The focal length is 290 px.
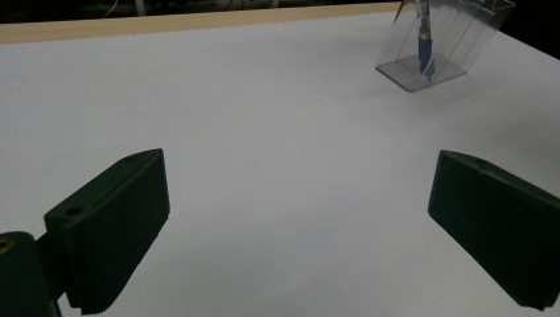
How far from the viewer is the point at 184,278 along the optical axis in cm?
16.1

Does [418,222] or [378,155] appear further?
[378,155]

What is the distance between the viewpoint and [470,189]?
82mm

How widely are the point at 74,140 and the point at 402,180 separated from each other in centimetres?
25.8

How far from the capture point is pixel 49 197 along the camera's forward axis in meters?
0.182

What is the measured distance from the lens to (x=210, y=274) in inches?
6.45

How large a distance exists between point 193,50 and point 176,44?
0.080 feet

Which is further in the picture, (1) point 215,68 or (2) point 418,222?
(1) point 215,68

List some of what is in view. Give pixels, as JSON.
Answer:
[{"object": "clear holder", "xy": [440, 45]}]

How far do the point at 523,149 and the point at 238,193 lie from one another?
0.289 metres

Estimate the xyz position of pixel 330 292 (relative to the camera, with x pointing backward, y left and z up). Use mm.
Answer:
(-166, -29, -78)

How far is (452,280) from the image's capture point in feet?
0.594

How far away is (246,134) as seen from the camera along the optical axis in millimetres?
246

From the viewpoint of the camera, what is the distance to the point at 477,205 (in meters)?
0.081

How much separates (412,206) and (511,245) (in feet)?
0.503

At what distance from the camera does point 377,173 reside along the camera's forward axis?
236 millimetres

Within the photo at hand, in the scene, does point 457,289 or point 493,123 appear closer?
point 457,289

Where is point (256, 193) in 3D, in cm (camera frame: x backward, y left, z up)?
(-20.6, 1.7, -2.5)
